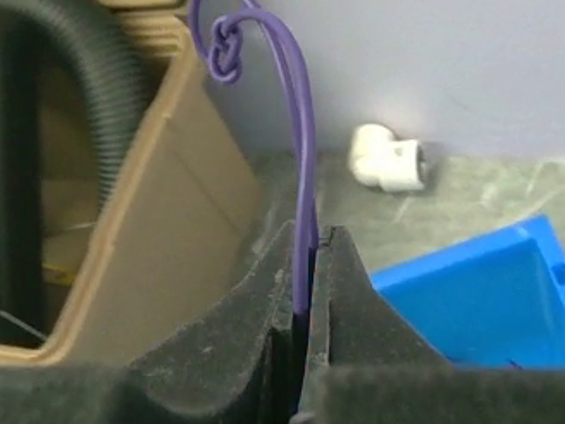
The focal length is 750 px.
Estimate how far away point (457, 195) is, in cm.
55.8
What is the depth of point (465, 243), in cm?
40.6
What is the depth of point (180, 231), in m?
0.48
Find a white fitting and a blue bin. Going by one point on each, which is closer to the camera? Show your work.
White fitting: at (383, 159), depth ≈ 55.9 cm
Blue bin: at (490, 300), depth ≈ 43.7 cm
Depths: 43.7 < 55.9
Closer to the camera: blue bin
